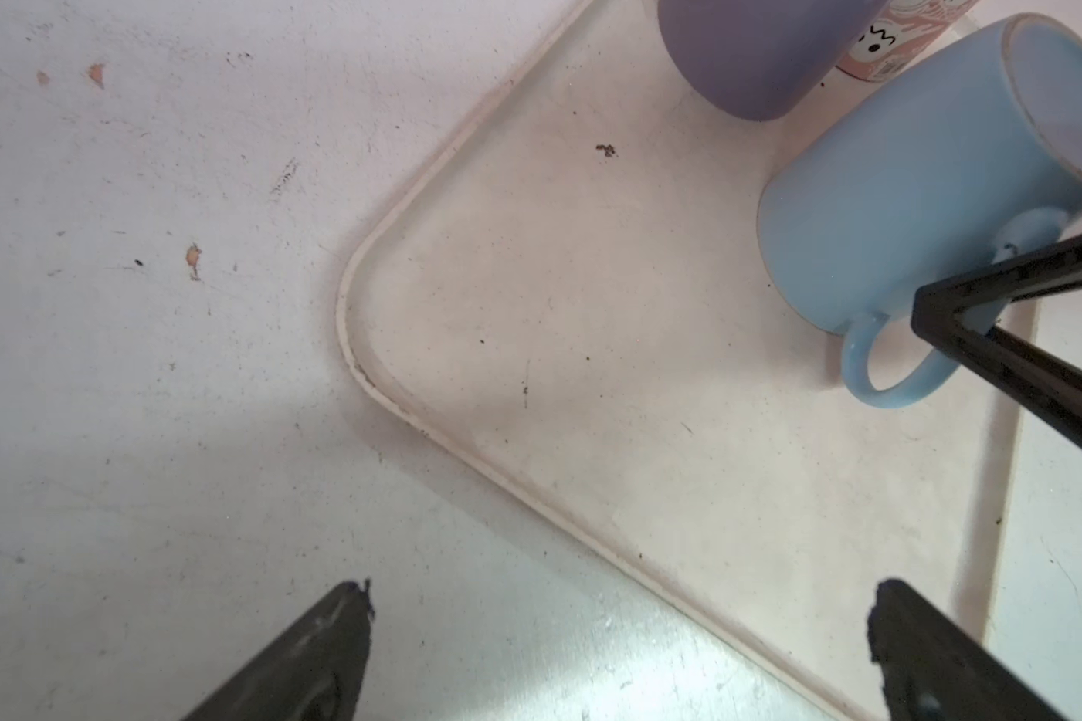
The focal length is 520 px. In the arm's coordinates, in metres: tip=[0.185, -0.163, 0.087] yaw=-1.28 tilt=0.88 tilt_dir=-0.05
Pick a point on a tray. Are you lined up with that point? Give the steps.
Tray: pixel (565, 322)
Spot straight below the gripper: (519, 577)
Gap right in the image ≈ 0.010 m
Gap up in the image ≈ 0.080 m
Image right, in the arm's axes = (cos(yaw), sin(yaw)) = (cos(-1.28), sin(-1.28)) = (0.287, -0.958)
Image up, in the arm's axes = (-sin(yaw), cos(yaw)) = (0.958, 0.287)
Move = gap right × image right + gap up × image up = 0.010 × (0.287, -0.958) + 0.080 × (0.958, 0.287) = (0.080, 0.013) m
New position = tip + move = (0.185, -0.163) + (0.080, 0.013) = (0.265, -0.150) m
Distance to move = √(0.080² + 0.013²) = 0.081 m
Lined up (within 0.02 m)? 0.081 ≥ 0.02, so no
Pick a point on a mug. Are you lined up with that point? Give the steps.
Mug: pixel (957, 170)
Spot straight below the gripper: (519, 577)
Gap right in the image ≈ 0.111 m
Gap up in the image ≈ 0.112 m
Image right, in the arm's axes = (cos(yaw), sin(yaw)) = (cos(-1.28), sin(-1.28)) = (0.287, -0.958)
Image up, in the arm's axes = (-sin(yaw), cos(yaw)) = (0.958, 0.287)
Move = gap right × image right + gap up × image up = 0.111 × (0.287, -0.958) + 0.112 × (0.958, 0.287) = (0.139, -0.074) m
New position = tip + move = (0.185, -0.163) + (0.139, -0.074) = (0.324, -0.237) m
Distance to move = √(0.139² + (-0.074)²) = 0.157 m
Lined up (within 0.02 m)? 0.157 ≥ 0.02, so no
